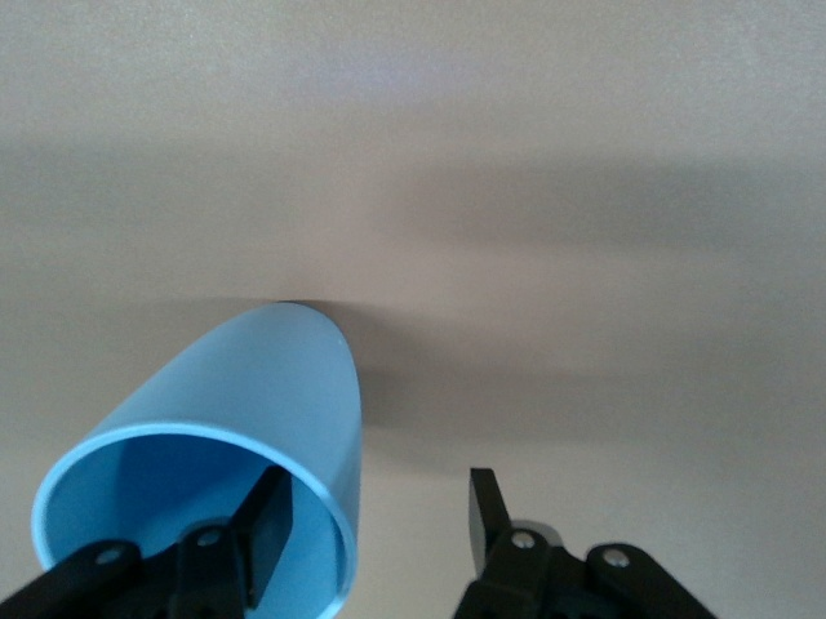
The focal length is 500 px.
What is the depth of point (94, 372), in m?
0.226
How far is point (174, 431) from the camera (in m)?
0.109
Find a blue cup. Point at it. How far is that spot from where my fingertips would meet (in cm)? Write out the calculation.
Where the fingertips would meet: at (383, 493), depth: about 16.4 cm
Blue cup: at (262, 393), depth: about 13.0 cm
Forward = object depth - fingertip depth = 13.0 - 16.4 = -3.4 cm
Right of the fingertips: about -2.9 cm
Down from the fingertips: about -3.8 cm
Straight-line distance = sqrt(forward^2 + right^2 + down^2) = sqrt((-3.4)^2 + (-2.9)^2 + (-3.8)^2) = 5.9 cm
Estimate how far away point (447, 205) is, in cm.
19.2
